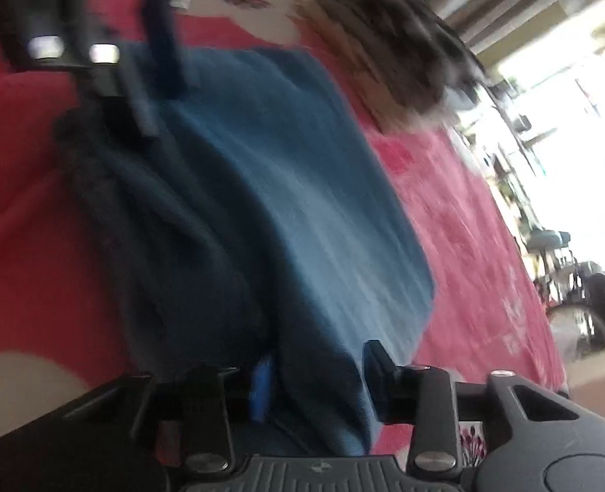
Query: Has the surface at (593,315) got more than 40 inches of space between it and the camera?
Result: yes
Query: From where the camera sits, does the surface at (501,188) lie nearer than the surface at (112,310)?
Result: no
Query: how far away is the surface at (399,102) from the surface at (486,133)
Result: 90.6 inches
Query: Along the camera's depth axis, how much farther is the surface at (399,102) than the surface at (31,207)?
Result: 11.1 inches
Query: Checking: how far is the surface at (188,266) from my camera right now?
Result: 6.1 inches
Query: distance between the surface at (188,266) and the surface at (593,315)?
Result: 83.2 inches
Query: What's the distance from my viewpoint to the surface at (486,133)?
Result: 92.8 inches
